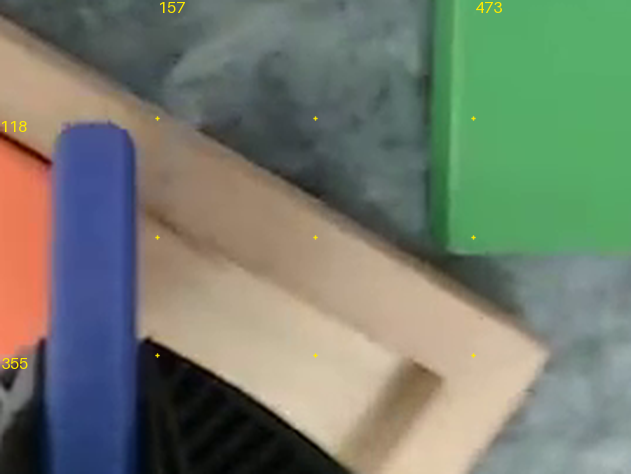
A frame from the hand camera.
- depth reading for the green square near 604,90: 0.123 meters
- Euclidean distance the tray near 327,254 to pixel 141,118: 0.027 meters
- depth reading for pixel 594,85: 0.123 meters
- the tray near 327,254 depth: 0.126 meters
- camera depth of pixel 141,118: 0.118 meters
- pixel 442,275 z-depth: 0.134 meters
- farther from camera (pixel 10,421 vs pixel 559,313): pixel 559,313
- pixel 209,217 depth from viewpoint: 0.122 meters
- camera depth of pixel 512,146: 0.123 meters
